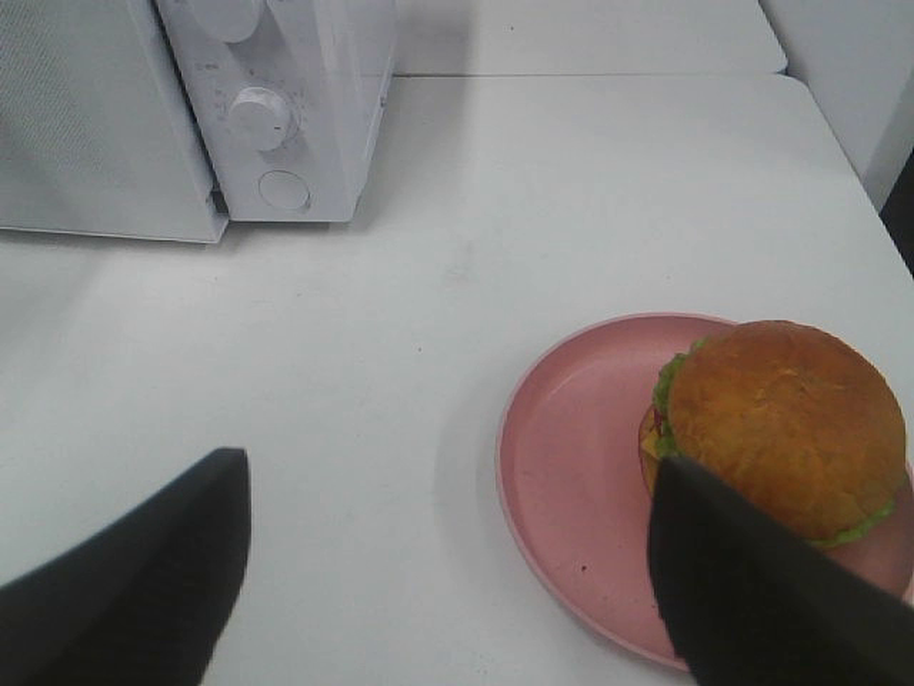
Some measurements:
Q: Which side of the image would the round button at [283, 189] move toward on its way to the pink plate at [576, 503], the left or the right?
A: right
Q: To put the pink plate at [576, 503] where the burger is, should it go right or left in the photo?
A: right
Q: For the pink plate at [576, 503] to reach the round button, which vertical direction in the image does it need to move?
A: up
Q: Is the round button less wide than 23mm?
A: no
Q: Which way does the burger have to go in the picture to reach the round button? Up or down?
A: up
